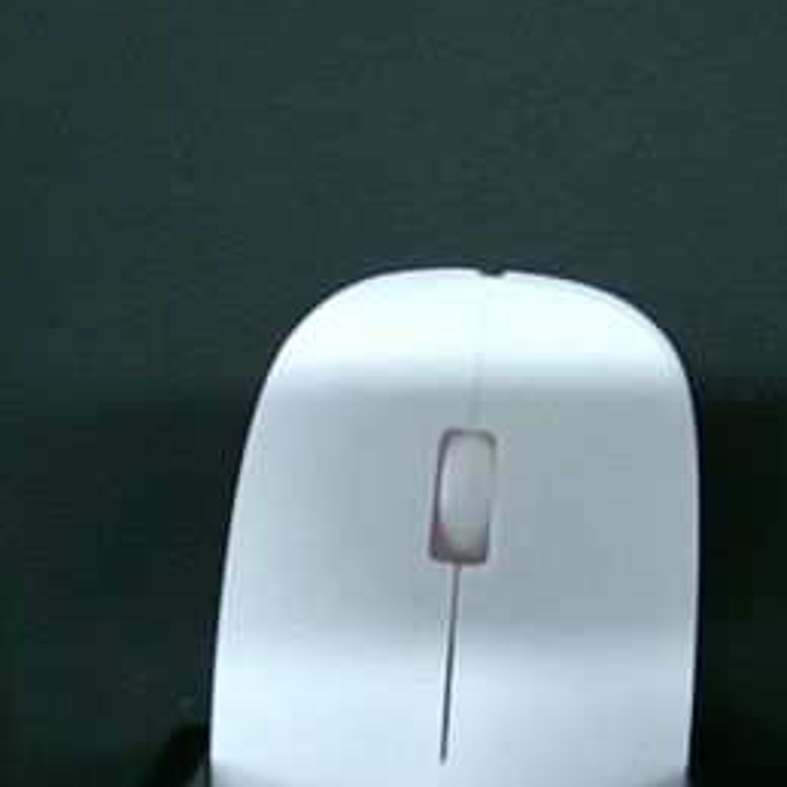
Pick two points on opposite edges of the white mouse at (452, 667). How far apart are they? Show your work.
Actual size ≈ 5.5 cm
Edge pixels: (217, 657), (691, 678)
Size in the image = sqrt((691 - 217)^2 + (678 - 657)^2) = 474 px
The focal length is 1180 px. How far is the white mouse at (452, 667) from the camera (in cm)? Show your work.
Depth = focal length * actual size / size in the image = 1180 * 5.5 / 474 = 13.7 cm
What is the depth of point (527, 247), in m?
0.166
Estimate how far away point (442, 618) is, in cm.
13.6
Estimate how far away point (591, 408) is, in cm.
14.0
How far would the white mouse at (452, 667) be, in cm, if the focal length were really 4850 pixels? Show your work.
Depth = focal length * actual size / size in the image = 4850 * 5.5 / 474 = 56.3 cm
